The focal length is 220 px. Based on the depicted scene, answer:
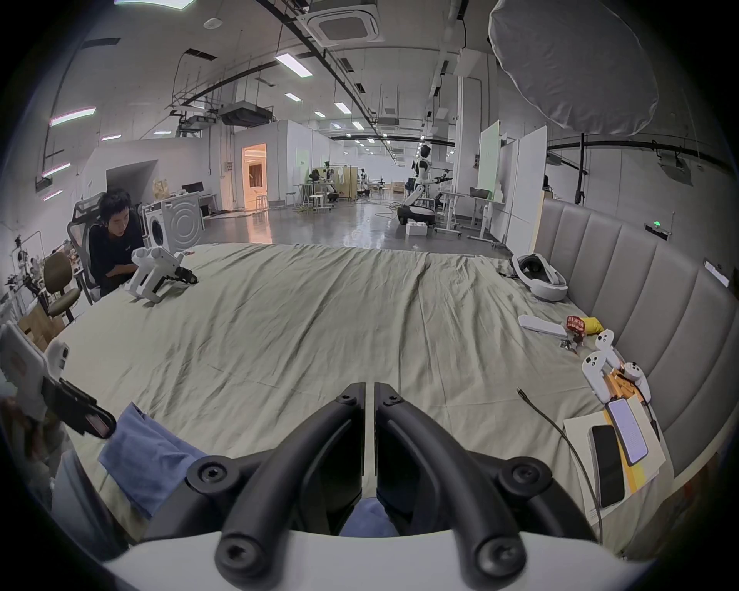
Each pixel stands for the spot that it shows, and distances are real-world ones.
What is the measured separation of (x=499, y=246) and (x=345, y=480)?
381.5cm

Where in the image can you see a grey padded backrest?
(641,303)

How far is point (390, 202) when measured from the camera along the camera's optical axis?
231.95 inches

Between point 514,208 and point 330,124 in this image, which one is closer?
point 514,208

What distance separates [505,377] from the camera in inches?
13.51

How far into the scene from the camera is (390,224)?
13.084 ft

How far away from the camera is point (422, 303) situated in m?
0.57

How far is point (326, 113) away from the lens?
548.8 cm

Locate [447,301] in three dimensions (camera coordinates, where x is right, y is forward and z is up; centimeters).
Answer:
(21.4, 58.0, -1.3)

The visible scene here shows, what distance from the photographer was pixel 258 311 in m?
0.50

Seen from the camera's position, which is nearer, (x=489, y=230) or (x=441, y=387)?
(x=441, y=387)

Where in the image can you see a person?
(114, 241)

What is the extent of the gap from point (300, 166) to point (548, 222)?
7.25 metres

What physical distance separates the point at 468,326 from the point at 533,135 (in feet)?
9.82

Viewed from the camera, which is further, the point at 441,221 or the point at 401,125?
the point at 401,125

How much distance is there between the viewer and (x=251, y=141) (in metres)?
5.33

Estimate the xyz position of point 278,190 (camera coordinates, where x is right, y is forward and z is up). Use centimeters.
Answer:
(-289.7, 607.0, 337.2)

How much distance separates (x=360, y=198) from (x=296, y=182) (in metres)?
2.18

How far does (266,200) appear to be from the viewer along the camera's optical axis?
245.51 inches
